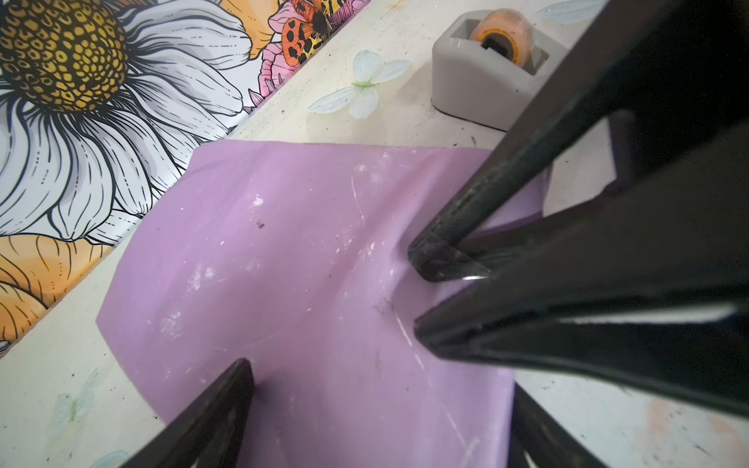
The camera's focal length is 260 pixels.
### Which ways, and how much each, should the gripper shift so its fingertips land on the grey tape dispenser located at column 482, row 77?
Right: 86 mm, then up: 92 mm, then forward: 149 mm.

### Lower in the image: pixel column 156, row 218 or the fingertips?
The fingertips.

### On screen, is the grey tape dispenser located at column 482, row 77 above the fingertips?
Yes.

